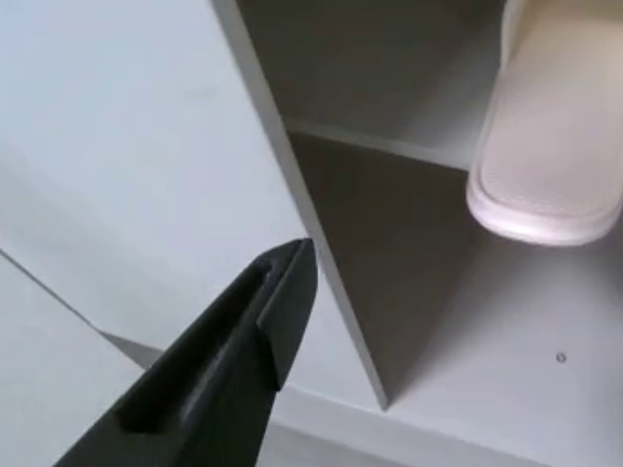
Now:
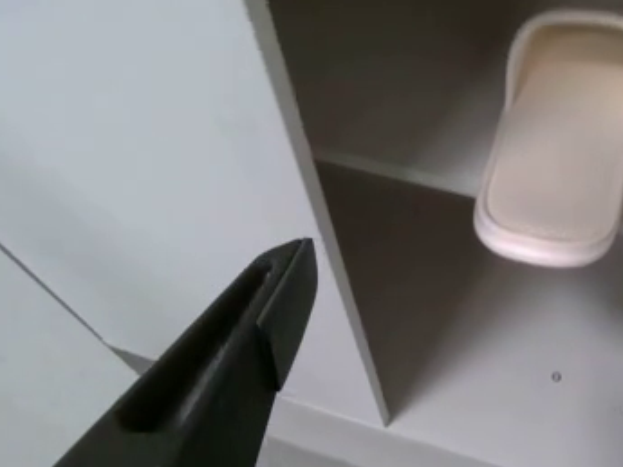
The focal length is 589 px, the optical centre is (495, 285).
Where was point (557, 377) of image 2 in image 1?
[561, 358]
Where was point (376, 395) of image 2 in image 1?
[372, 380]
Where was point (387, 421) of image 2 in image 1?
[385, 405]
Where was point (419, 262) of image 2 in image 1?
[417, 239]
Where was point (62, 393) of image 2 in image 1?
[58, 379]
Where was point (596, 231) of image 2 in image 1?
[600, 206]
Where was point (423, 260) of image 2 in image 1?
[421, 238]
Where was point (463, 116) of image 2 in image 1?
[456, 82]
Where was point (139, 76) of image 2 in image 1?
[89, 41]
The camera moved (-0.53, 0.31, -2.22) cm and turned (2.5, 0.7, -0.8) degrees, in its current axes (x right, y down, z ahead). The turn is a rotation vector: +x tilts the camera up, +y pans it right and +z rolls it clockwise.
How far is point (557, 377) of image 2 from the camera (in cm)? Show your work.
In image 1: (561, 358)
Lens distortion: small
Without the rotation = (561, 358) rotated by (-2.5, -0.7, 0.8) degrees = (553, 385)
Shift in y = 385 - 377 = 8 px, too small to triangulate
Depth by eye ≈ 50.3 cm
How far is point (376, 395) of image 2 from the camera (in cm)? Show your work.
In image 1: (372, 380)
Lens distortion: small
Without the rotation = (372, 380) rotated by (-2.5, -0.7, 0.8) degrees = (362, 405)
Shift in x = 362 - 376 = -14 px
Pixels from centre = 362 - 495 = -133 px
Depth = (focal length * move right - pixels from centre * move ahead) / shift = (589 * (-0.53) - (-133) * (-2.22)) / (-14) = (-312.17 - 295.26) / (-14) = -607.43 / (-14) = 43.4 cm
